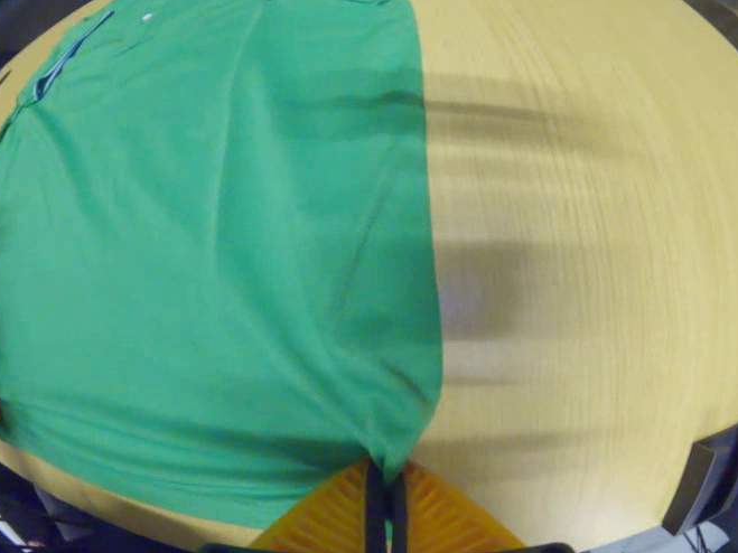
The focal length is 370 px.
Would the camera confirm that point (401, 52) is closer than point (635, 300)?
No

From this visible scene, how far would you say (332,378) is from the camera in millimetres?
124

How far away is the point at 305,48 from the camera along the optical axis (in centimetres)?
14.0

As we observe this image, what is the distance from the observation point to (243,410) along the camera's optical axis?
0.423 ft

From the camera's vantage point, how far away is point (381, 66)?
0.446 feet

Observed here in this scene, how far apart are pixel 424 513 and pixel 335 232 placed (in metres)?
0.113

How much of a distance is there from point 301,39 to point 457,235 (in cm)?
13.7

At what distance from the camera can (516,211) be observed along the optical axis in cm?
12.3

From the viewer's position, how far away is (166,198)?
0.459 ft

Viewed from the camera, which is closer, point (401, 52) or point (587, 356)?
point (587, 356)

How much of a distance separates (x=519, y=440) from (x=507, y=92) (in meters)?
0.164

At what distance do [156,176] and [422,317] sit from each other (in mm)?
139

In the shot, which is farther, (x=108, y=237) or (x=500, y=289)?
(x=108, y=237)

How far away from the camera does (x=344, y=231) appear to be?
12.9 centimetres

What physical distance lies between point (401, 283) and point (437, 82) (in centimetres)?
10.1

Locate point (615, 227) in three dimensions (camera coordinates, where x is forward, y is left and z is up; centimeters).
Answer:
(11.8, -9.7, 2.4)

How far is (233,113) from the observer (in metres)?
0.139

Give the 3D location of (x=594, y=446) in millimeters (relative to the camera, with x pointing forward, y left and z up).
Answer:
(112, -94, -78)

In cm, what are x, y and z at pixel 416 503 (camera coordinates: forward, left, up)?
(9.3, -1.5, -8.2)

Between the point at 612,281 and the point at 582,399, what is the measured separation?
53 millimetres

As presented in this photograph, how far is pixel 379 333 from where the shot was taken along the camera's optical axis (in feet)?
0.408
